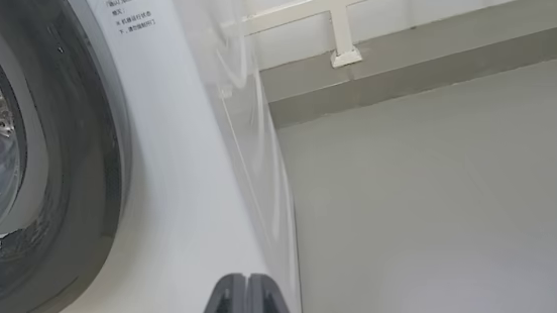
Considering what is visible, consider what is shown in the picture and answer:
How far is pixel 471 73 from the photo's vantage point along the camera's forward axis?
113.7cm

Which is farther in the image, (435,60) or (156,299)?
(435,60)

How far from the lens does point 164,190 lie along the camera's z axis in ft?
1.390

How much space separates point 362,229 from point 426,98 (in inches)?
17.22

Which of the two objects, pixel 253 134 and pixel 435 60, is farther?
pixel 435 60

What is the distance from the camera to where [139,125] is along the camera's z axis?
0.394 meters

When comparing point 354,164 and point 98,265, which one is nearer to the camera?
point 98,265

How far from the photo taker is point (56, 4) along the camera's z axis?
314mm

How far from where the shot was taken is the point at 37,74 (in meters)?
0.335

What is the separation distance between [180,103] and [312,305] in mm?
381

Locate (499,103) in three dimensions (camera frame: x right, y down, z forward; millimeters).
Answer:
(423, -98, 1009)

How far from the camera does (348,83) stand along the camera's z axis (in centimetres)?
107.8

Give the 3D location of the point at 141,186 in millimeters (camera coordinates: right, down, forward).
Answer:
(-118, 26, 421)

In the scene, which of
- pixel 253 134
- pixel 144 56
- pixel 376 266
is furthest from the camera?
pixel 376 266

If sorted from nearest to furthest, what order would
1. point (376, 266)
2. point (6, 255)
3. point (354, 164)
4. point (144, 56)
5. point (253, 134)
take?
point (144, 56) → point (6, 255) → point (253, 134) → point (376, 266) → point (354, 164)

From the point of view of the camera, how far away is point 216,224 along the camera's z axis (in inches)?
17.37

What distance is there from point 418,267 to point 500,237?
0.382 feet

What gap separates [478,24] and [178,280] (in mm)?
999

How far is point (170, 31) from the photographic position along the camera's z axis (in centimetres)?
36.1

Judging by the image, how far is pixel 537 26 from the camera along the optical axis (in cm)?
111.1

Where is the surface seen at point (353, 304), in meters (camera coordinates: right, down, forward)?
(0.097, 0.193, 0.640)

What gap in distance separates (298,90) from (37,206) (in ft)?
2.454

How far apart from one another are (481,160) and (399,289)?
1.046 ft
